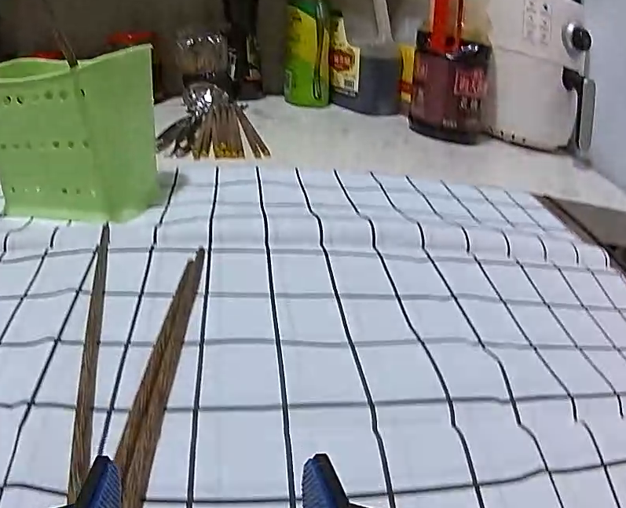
Measured from the camera, the spot at pixel (579,112) is 26.0 inches away.
Measured from the camera, the spot at pixel (89,150) is 13.1 inches away.
Measured from the camera, the spot at pixel (115,10) is 28.6 inches away.
Measured from the camera, the spot at pixel (433,430) is 8.0 inches away.
